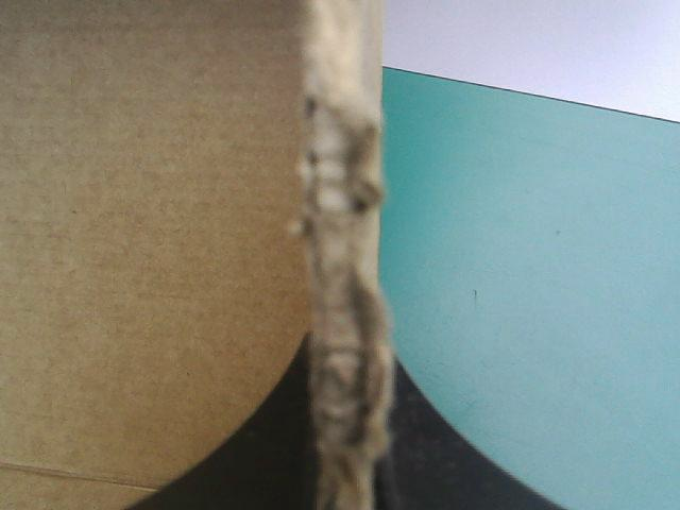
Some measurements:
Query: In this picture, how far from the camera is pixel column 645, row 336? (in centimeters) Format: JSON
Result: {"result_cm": 38.5}
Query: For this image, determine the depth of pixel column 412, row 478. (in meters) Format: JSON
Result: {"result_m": 0.066}
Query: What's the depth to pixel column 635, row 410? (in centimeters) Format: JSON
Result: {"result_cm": 36.6}
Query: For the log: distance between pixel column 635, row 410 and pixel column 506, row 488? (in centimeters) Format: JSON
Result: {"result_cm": 36.6}
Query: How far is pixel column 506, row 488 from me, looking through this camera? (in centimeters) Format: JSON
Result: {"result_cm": 6.4}
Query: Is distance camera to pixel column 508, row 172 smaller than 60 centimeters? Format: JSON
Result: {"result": true}
